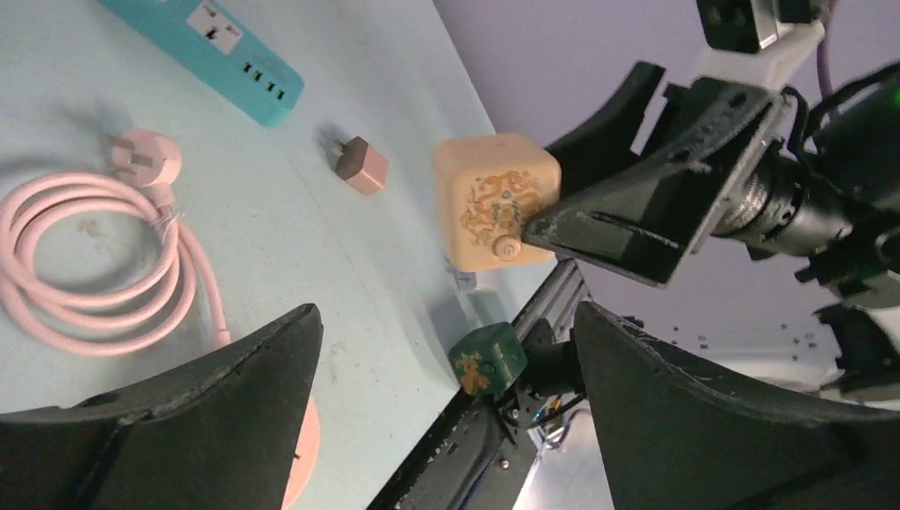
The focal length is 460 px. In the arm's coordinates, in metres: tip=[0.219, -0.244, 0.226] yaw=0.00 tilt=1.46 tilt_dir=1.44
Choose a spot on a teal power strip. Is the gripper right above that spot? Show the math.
Teal power strip: at (189, 27)
Where the gripper would land: (169, 403)
Offset right in the picture ≈ -0.073 m, ignoring height (the point only appears right of the landing spot because of the viewpoint)
Offset up in the picture ≈ 0.252 m
Picture right, in the arm's axes = (cos(yaw), sin(yaw)) = (cos(0.00), sin(0.00)) = (1.000, 0.000)
Picture up, in the arm's axes = (-sin(yaw), cos(yaw)) = (0.000, 1.000)
Move = offset right * picture right + offset up * picture up = -0.073 * (1.000, 0.000) + 0.252 * (0.000, 1.000) = (-0.073, 0.252) m
Goal = tip + move = (0.219, -0.244) + (-0.073, 0.252) = (0.146, 0.008) m
Length of the move = sqrt((-0.073)^2 + 0.252^2) = 0.262 m
Lined up (within 0.02 m)? 0.262 >= 0.02, so no
